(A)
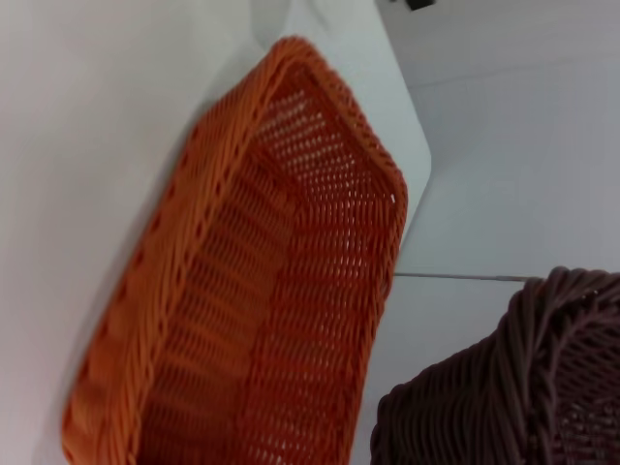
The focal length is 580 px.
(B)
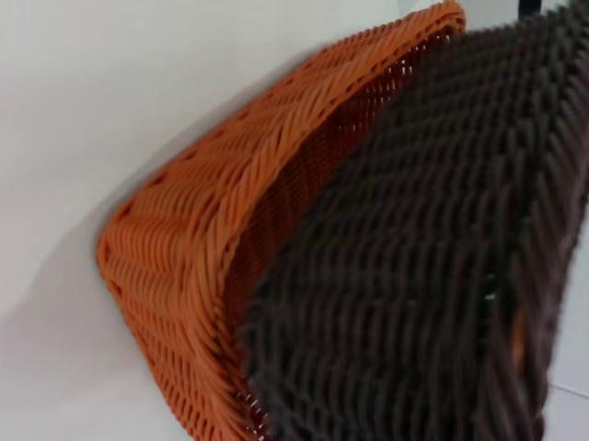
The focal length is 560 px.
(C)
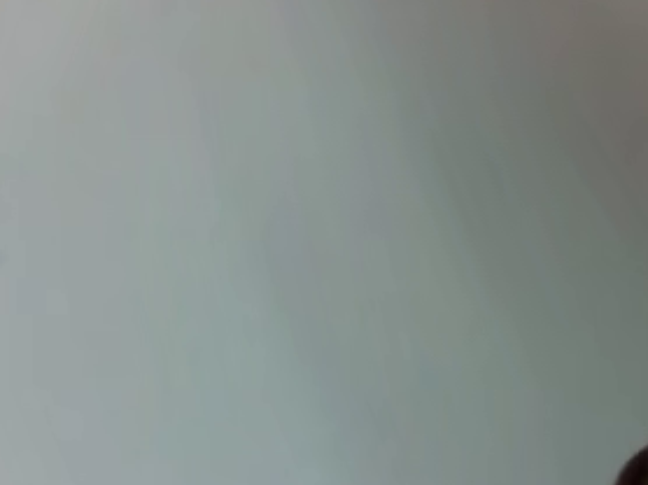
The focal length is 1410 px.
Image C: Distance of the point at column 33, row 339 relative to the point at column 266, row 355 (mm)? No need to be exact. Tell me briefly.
The distance is about 45 millimeters.
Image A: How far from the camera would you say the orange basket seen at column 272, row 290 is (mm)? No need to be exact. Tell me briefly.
The orange basket seen at column 272, row 290 sits about 454 millimeters away.
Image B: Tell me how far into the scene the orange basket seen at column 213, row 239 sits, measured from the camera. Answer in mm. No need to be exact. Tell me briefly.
Around 197 millimeters.
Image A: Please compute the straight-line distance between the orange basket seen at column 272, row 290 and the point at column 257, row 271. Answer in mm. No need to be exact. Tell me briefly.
They're about 26 millimeters apart.
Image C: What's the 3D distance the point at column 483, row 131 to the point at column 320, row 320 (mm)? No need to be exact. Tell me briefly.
~53 millimeters
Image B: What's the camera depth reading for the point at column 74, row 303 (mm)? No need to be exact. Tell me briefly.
I'd estimate 264 millimeters.
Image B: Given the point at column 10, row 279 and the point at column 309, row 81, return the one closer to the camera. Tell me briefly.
Going with the point at column 10, row 279.
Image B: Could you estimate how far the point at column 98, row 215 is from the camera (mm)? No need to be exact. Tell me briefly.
Approximately 264 millimeters.
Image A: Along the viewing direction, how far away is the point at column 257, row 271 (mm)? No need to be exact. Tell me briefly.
That's 435 millimeters.
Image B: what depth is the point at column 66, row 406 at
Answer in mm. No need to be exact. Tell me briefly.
The depth is 275 millimeters.
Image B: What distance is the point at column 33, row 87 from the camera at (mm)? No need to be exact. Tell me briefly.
Its depth is about 221 millimeters.
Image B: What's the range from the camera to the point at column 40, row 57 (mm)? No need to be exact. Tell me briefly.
Somewhere near 221 millimeters.
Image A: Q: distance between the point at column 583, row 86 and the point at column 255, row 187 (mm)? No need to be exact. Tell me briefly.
roughly 431 millimeters
